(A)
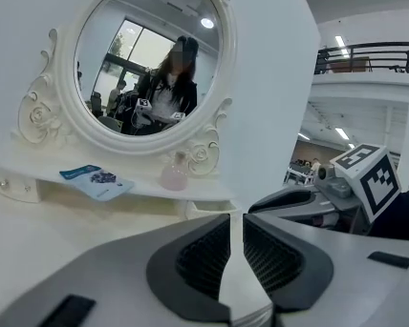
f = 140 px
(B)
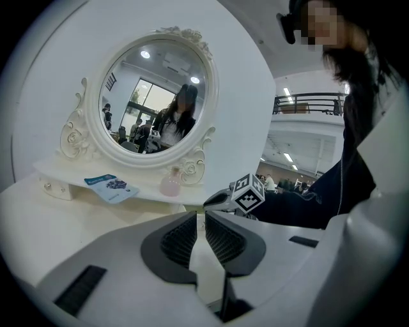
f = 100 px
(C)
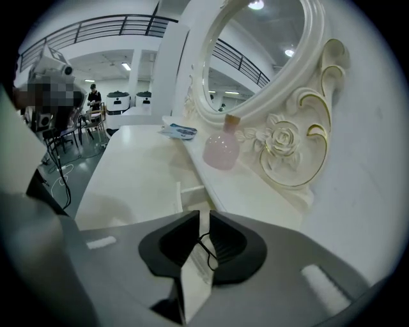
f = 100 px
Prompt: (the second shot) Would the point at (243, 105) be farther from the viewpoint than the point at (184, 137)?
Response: yes

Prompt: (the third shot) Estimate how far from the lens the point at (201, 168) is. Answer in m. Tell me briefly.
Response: The camera is 0.195 m from the point at (201, 168).

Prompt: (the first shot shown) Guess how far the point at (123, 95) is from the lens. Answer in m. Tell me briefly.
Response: Close to 0.397 m.

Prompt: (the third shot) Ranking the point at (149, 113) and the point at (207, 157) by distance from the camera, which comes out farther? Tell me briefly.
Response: The point at (149, 113), I'd say.

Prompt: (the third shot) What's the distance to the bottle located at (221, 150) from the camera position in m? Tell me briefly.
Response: That's 0.186 m.

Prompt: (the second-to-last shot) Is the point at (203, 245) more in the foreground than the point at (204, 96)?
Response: yes

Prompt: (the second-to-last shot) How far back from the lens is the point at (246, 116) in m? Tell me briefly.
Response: Approximately 0.577 m.

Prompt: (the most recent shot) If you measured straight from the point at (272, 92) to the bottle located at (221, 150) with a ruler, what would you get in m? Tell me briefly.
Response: Somewhere around 0.157 m.

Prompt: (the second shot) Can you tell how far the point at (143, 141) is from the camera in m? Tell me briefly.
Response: I'd estimate 0.354 m.

